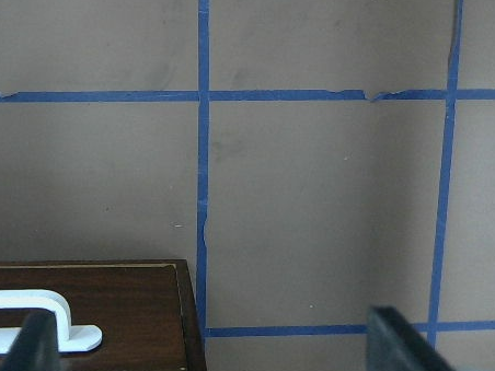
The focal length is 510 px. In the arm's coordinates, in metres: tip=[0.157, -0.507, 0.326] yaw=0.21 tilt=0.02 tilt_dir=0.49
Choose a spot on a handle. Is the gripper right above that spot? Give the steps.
Handle: pixel (77, 338)
Where the gripper would land: (176, 164)
Error right in the image ≈ -0.073 m
Error up in the image ≈ -0.091 m
Image right, in the arm's axes = (cos(yaw), sin(yaw)) = (cos(0.21), sin(0.21)) = (0.978, 0.208)
Image up, in the arm's axes = (-sin(yaw), cos(yaw)) = (-0.208, 0.978)
Move = error right × image right + error up × image up = -0.073 × (0.978, 0.208) + (-0.091) × (-0.208, 0.978) = (-0.052, -0.104) m
Goal = tip + move = (0.157, -0.507) + (-0.052, -0.104) = (0.105, -0.611) m
Length of the move = √((-0.052)² + (-0.104)²) = 0.116 m
Lined up (within 0.02 m)? 0.116 ≥ 0.02, so no
